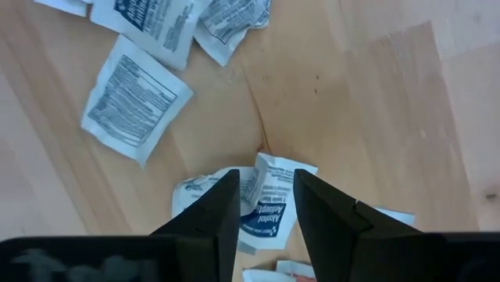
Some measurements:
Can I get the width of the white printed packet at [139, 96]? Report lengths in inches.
1.6 inches.

